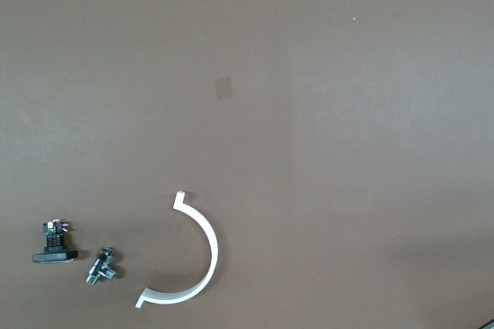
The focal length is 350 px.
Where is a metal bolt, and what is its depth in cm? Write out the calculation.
Location: (101, 266)
Opposite edges: (97, 282), (114, 250)
Apparent size = √((114 − 97)² + (282 − 250)²) = 36 px
Actual size ≈ 5.8 cm
Depth = focal length × actual size / apparent size = 350 × 5.8 / 36 = 56.4 cm
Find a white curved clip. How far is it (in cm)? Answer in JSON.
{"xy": [212, 259], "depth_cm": 54.1}
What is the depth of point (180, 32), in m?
0.502
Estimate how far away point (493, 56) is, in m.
0.517
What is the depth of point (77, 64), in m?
0.505
